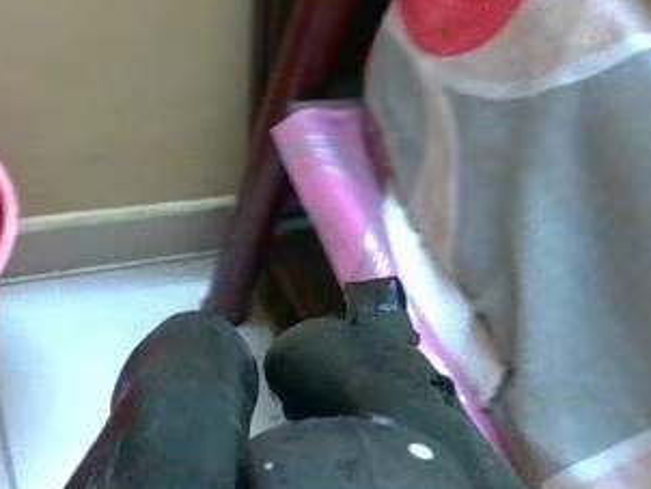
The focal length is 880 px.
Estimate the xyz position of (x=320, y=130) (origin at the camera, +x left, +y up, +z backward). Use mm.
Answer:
(4, 85, -669)

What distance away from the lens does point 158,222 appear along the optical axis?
3.008 ft

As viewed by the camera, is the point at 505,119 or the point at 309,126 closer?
the point at 505,119

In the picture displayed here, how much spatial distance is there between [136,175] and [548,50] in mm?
487

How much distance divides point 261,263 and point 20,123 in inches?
10.17

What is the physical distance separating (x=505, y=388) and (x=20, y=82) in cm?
48.5

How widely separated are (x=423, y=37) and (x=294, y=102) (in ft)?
0.469

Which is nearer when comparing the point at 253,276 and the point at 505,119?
the point at 505,119

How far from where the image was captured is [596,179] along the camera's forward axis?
1.560ft

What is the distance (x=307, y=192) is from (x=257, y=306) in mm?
277

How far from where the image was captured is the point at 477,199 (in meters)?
0.546

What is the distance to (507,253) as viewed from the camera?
1.725 ft

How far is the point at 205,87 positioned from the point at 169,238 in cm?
18.6

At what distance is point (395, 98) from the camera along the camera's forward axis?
0.619 m

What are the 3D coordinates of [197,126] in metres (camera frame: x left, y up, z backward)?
(0.124, 0.115, -0.856)

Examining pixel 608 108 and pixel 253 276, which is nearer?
pixel 608 108

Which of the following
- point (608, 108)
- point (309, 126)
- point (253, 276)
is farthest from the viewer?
point (253, 276)

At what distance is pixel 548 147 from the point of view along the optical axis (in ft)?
1.632

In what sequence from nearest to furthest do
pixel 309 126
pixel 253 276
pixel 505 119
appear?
pixel 505 119, pixel 309 126, pixel 253 276

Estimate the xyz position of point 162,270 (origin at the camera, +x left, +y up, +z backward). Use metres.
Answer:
(0.176, -0.028, -0.950)

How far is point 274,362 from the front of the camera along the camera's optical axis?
9.2 cm

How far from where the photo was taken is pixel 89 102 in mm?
793

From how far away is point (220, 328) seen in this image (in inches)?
3.49
